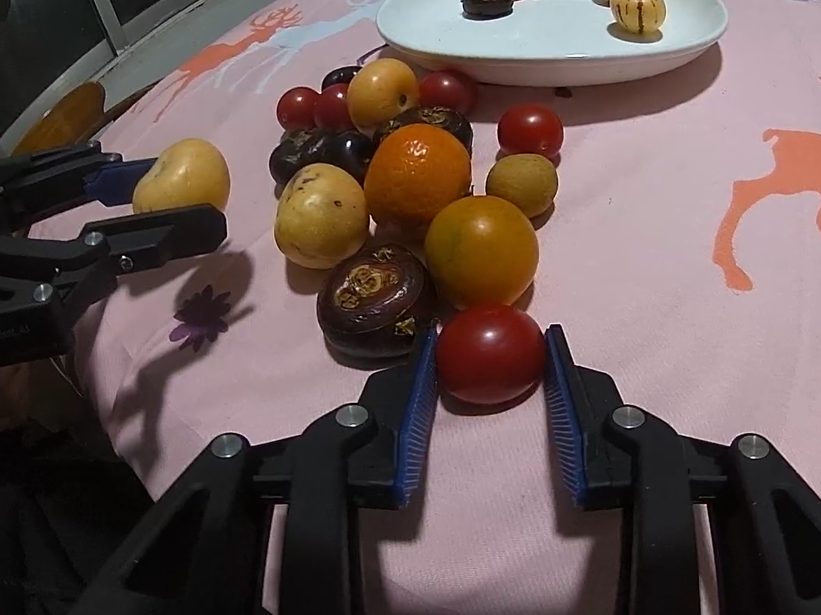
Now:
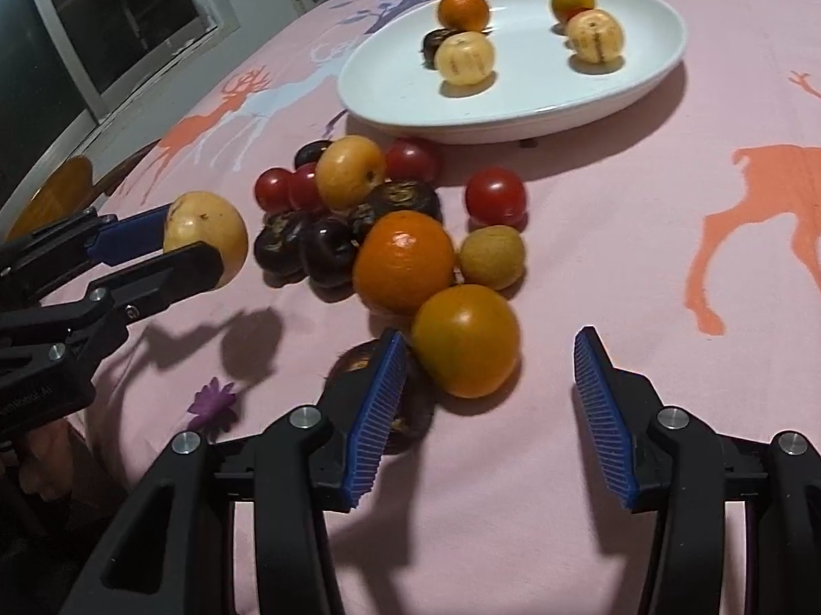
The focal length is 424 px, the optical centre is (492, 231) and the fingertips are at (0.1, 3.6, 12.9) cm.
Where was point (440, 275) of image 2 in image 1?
[456, 185]
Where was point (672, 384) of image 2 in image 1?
[699, 332]
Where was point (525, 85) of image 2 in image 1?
[568, 36]
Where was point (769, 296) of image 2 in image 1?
[795, 263]
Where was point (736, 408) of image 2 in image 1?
[762, 363]
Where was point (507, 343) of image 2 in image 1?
[525, 258]
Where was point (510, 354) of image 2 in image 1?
[527, 272]
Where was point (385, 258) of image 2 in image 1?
[390, 162]
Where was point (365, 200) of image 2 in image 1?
[394, 119]
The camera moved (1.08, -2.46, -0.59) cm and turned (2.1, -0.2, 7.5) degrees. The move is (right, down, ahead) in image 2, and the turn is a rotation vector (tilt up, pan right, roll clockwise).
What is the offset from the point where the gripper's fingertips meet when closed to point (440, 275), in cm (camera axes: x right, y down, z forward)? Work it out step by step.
In image 1: (456, 185)
Lens distortion: small
With the camera's turn undone = (456, 185) rotated by (-2.1, 0.2, -7.5) degrees = (453, 206)
Shift in y = 206 - 275 = -69 px
Pixels from centre = 206 - 231 = -25 px
Depth = (focal length × move down - pixels from centre × move ahead) / shift = (424 × (-2.46) - (-25) × (-0.59)) / (-69) = (-1043.04 - 14.75) / (-69) = -1057.79 / (-69) = 15.3 cm
Right of the camera = (x - centre x) × depth / focal length = (440 - 492) × 15.3 / 424 = -1.9 cm
Down from the camera = (y - centre y) × depth / focal length = (275 - 231) × 15.3 / 424 = 1.6 cm
From the fingertips = (right, down, depth) - fingertips = (-1.9, 1.6, 15.3) - (0.1, 3.6, 12.9) = (-2.0, -2.0, 2.4) cm
Would the fingertips close on that exact spot? no
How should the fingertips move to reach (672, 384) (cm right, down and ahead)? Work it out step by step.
In image 1: (699, 332)
Lens distortion: too large to triangulate
Depth by eye ≈ 13.1 cm
Right of the camera ≈ 6.3 cm
Down from the camera ≈ 5.4 cm
From the fingertips = (right, down, depth) - fingertips = (6.3, 5.4, 13.1) - (0.1, 3.6, 12.9) = (6.2, 1.8, 0.2) cm
Would the fingertips close on that exact spot? no
